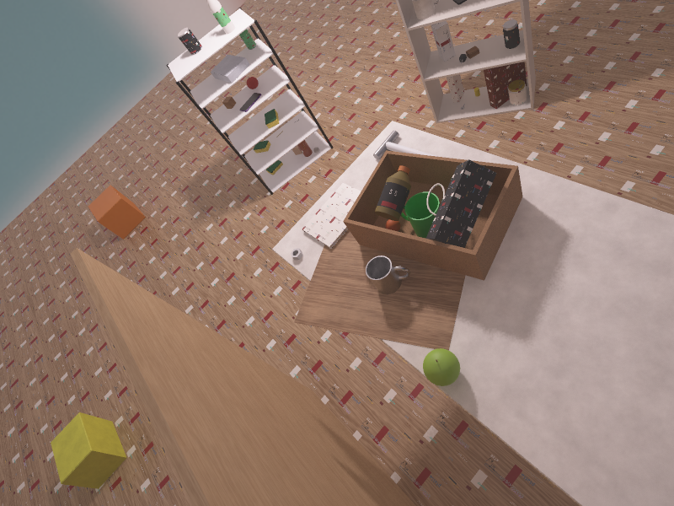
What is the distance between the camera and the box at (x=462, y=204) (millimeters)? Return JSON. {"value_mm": 997}
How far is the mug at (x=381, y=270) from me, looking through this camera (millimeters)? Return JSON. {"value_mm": 1154}
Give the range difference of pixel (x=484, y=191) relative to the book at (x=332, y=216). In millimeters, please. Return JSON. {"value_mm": -353}
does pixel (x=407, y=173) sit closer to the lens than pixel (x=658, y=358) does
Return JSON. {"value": false}
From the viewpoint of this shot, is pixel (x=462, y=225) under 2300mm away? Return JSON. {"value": true}
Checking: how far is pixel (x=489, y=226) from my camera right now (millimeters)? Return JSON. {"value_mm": 973}
